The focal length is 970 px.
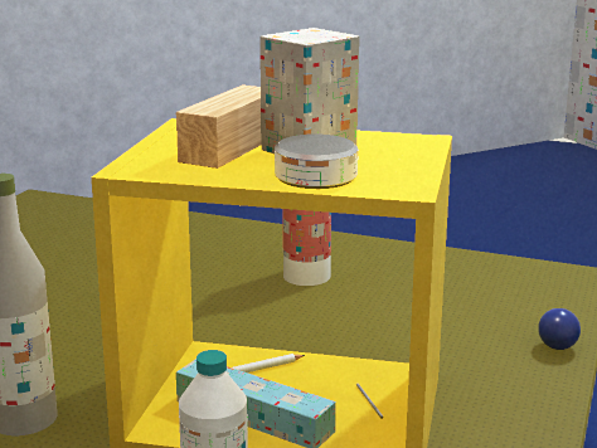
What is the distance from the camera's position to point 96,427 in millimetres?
1154

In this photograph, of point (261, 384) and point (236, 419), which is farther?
point (261, 384)

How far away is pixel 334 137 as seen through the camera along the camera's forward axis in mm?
1005

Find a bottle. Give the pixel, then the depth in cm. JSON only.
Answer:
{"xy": [213, 439], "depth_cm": 96.7}

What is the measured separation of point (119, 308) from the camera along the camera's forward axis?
3.432 feet

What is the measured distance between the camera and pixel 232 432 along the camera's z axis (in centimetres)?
97.2

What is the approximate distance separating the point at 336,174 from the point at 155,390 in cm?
39.9

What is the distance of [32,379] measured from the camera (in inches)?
44.10

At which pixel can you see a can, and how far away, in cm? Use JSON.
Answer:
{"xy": [315, 161], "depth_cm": 94.5}

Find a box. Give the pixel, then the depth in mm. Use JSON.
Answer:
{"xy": [309, 84], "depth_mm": 1009}

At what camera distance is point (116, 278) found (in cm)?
103.2

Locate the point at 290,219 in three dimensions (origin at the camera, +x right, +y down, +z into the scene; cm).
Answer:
(-1.3, -0.7, 150.0)

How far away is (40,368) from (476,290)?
69.5 cm

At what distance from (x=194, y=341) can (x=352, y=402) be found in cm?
25.6

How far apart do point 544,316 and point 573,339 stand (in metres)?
0.048

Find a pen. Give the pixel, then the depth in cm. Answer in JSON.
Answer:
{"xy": [268, 363], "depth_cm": 124.3}

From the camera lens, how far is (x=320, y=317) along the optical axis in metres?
1.423

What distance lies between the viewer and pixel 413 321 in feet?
3.178

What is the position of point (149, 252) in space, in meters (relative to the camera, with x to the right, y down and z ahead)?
(-0.171, 0.032, 1.123)
